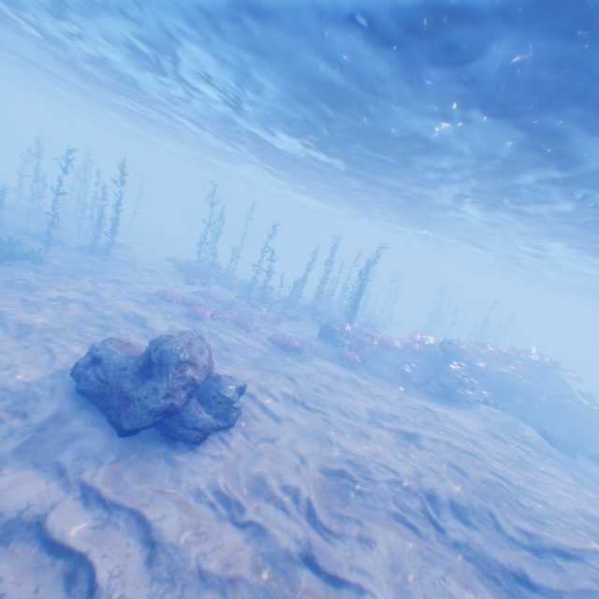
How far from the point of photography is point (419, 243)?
49.3 meters

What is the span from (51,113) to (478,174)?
74.0 m

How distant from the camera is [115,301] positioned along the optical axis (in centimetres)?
1658

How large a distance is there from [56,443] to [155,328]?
817 centimetres

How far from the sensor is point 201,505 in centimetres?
698

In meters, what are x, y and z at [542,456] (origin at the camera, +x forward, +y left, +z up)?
(14.35, -11.64, -7.51)

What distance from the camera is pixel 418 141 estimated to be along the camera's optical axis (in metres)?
14.0

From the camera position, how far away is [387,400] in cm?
1587

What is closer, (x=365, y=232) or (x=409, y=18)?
(x=409, y=18)

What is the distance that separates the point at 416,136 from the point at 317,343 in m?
13.5

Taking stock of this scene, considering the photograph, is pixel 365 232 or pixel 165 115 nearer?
pixel 165 115

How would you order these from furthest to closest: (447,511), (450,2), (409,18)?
(447,511) > (409,18) > (450,2)

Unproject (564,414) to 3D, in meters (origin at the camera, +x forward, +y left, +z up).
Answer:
(22.41, -19.85, -8.58)

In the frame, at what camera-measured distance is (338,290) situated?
58938mm

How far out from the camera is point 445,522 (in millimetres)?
8180

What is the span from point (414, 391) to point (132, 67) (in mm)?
26182

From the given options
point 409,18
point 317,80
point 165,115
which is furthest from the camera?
point 165,115

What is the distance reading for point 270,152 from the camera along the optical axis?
25703 millimetres

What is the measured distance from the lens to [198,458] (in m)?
8.32

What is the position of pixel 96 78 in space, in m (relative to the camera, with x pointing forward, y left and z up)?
(22.56, 15.26, 16.68)

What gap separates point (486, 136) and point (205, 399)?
1415 centimetres

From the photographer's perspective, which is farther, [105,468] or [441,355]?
[441,355]

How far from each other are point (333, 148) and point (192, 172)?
61.2m
